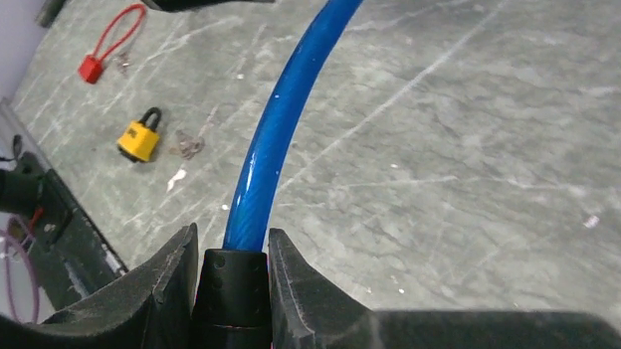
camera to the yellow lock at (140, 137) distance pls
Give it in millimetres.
about 505 mm

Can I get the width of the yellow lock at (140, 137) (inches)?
about 1.6 in

